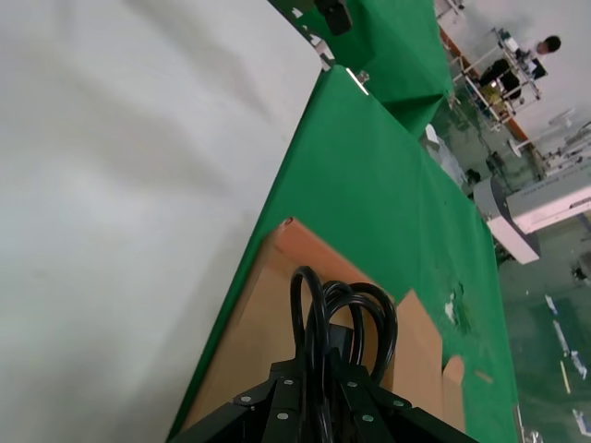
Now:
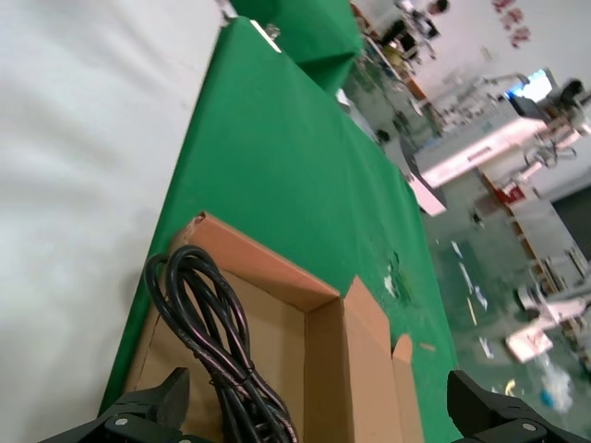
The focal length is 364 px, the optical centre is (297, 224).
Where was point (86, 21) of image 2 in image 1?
[223, 75]
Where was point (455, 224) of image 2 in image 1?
[552, 277]
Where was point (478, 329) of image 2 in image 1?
[574, 401]
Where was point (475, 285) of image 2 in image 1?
[572, 349]
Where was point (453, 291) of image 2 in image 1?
[543, 350]
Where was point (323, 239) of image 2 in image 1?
[388, 258]
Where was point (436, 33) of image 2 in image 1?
[544, 73]
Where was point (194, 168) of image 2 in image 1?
[287, 186]
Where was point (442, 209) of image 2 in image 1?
[535, 257]
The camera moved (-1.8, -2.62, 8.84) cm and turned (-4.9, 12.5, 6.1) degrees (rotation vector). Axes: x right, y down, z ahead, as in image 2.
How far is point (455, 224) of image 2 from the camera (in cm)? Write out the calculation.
In image 1: (552, 277)
Lens distortion: small
Corrected for the turn = (552, 277) rotated by (4.9, -12.5, -6.1) degrees = (449, 221)
Parallax in x = 449 − 455 = -6 px, too small to triangulate
Depth ≈ 440.7 cm
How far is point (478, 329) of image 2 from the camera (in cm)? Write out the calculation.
In image 1: (574, 401)
Lens distortion: small
Corrected for the turn = (574, 401) rotated by (4.9, -12.5, -6.1) degrees = (471, 323)
Parallax in x = 471 − 478 = -7 px, too small to triangulate
Depth ≈ 321.0 cm
